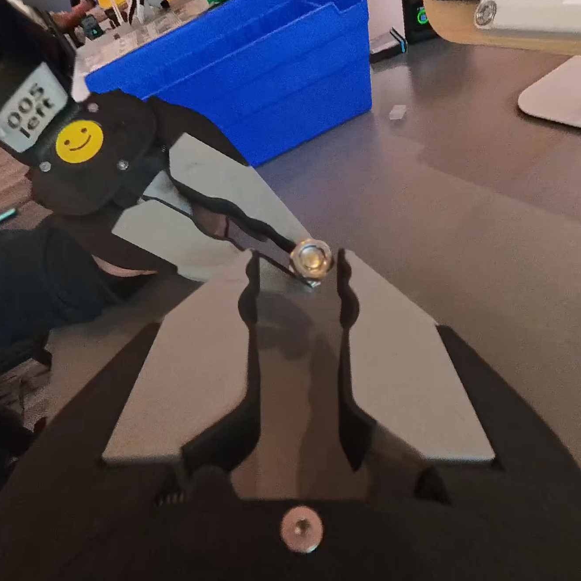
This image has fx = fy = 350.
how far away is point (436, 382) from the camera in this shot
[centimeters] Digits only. 7.7
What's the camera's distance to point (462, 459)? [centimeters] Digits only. 6.3
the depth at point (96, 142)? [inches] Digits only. 7.3
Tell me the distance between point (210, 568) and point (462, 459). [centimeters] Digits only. 4.4
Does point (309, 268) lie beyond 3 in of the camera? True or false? true
